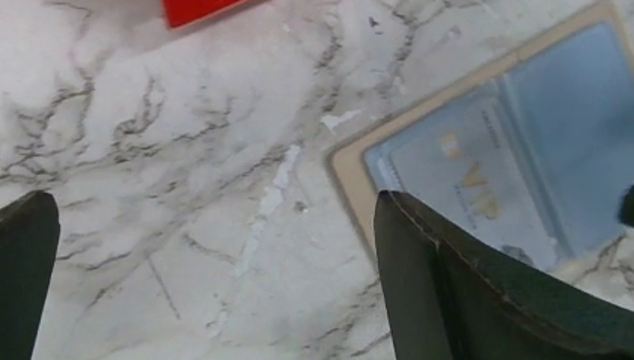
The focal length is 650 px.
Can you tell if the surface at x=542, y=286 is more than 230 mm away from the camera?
no
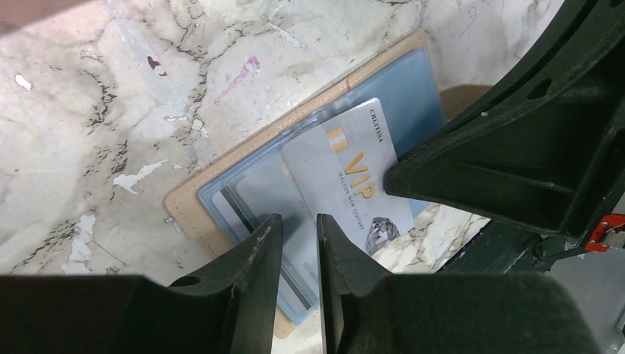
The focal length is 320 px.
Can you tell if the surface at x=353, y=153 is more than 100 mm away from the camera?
yes
